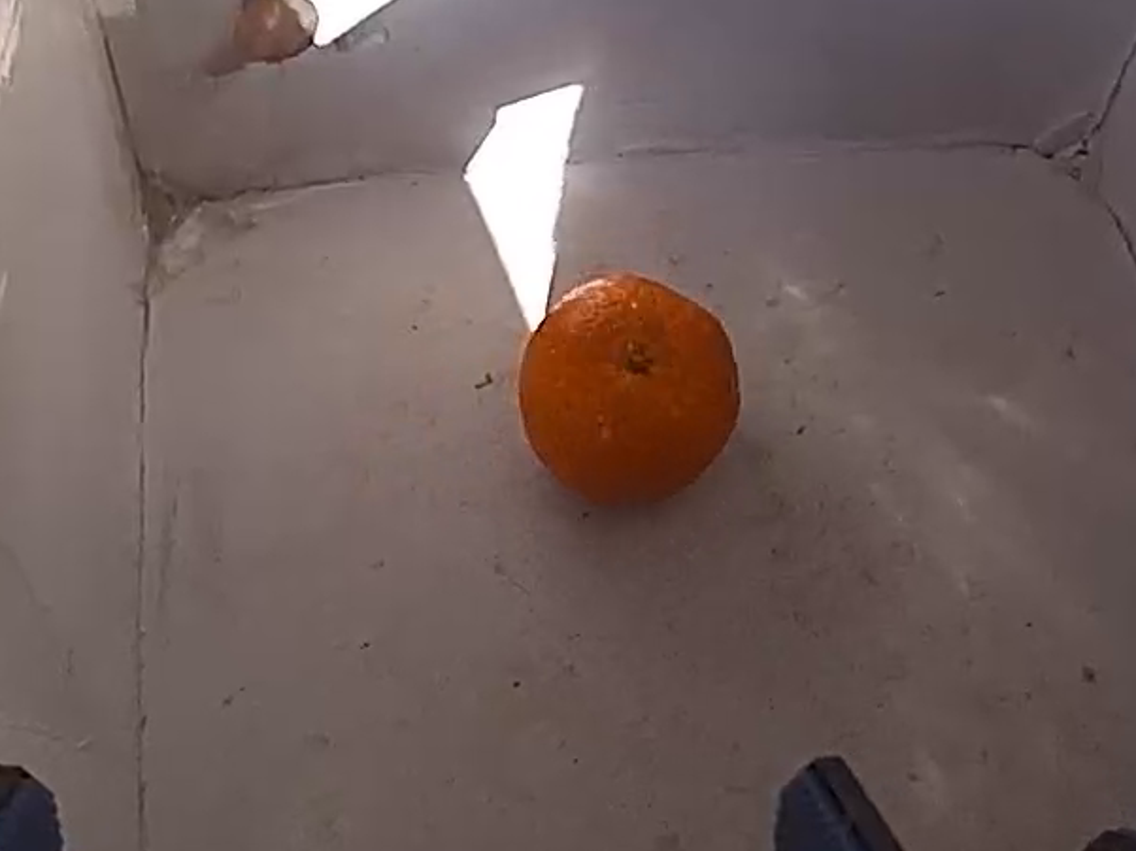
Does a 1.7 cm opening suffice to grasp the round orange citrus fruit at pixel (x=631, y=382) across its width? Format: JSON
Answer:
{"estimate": false}
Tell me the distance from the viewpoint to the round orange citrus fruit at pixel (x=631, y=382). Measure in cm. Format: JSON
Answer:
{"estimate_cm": 20.7}
